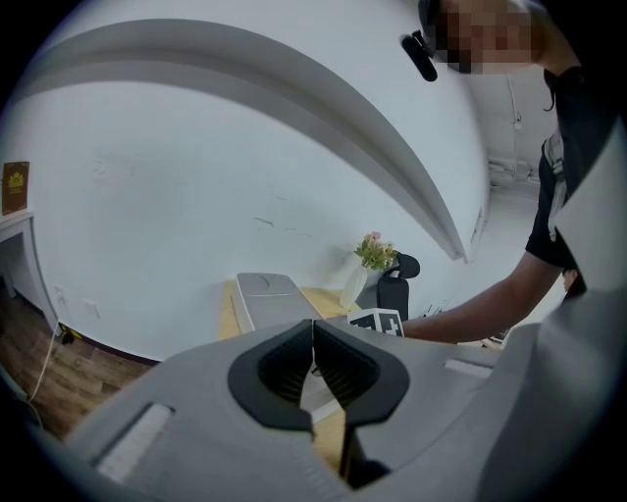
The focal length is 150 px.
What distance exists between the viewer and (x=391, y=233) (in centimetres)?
87.0

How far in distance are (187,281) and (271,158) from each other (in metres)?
0.549

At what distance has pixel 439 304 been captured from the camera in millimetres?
2348

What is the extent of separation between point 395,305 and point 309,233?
0.769 m

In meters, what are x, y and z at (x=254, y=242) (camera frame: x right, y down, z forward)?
(-0.219, -0.031, 0.528)

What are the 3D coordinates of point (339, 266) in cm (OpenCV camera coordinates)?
(13.8, 7.9, 75.9)

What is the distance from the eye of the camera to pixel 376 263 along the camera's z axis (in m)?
0.605

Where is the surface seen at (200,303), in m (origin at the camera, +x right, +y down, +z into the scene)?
(-0.457, 0.215, 0.499)

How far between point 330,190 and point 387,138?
35.9cm

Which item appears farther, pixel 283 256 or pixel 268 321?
pixel 283 256

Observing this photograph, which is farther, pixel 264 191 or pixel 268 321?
pixel 264 191

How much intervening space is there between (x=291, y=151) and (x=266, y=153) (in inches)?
3.70

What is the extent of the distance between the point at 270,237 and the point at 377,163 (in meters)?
0.640

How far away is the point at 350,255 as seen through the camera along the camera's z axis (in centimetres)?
76.9

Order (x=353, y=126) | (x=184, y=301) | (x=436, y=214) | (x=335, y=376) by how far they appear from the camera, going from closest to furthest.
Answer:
(x=335, y=376) → (x=184, y=301) → (x=353, y=126) → (x=436, y=214)

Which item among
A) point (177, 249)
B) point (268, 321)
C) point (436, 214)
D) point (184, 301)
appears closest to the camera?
point (268, 321)

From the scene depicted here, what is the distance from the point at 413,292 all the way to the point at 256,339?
1.764 m

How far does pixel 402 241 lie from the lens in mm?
962

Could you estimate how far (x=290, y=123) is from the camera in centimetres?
43.4

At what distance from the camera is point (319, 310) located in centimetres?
59.3

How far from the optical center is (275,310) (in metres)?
0.365

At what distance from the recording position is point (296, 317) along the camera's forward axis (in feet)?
1.228

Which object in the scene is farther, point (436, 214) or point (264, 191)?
point (436, 214)
